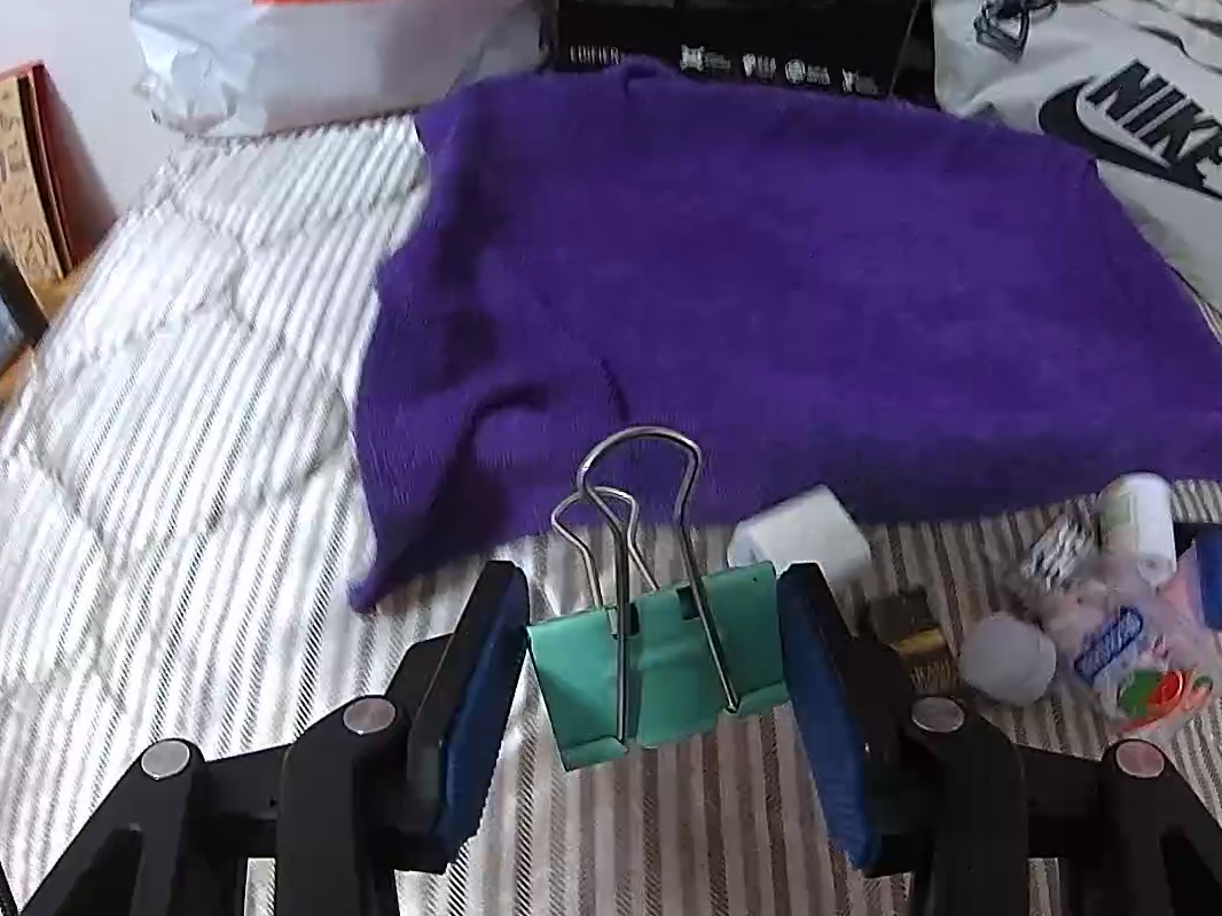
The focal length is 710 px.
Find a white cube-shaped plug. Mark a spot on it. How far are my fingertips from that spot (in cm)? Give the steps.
Where the fingertips would meet: at (650, 585), depth ≈ 13.1 cm
White cube-shaped plug: at (798, 537), depth ≈ 18.2 cm
Ahead = object depth - fingertip depth = 18.2 - 13.1 = 5.1 cm
Right of the fingertips ≈ 3.9 cm
Down from the fingertips ≈ 0.1 cm
Total distance = √(ahead² + right² + down²) = √(5.1² + 3.9² + 0.1²) = 6.4 cm
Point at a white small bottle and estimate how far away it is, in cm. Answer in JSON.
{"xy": [1142, 518], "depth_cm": 19.4}
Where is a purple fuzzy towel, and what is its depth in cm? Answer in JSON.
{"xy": [776, 283], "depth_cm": 27.6}
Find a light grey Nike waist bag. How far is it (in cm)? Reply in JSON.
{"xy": [1200, 110], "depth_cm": 27.2}
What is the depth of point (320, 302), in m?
0.257
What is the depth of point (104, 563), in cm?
17.7
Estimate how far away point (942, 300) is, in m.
0.281
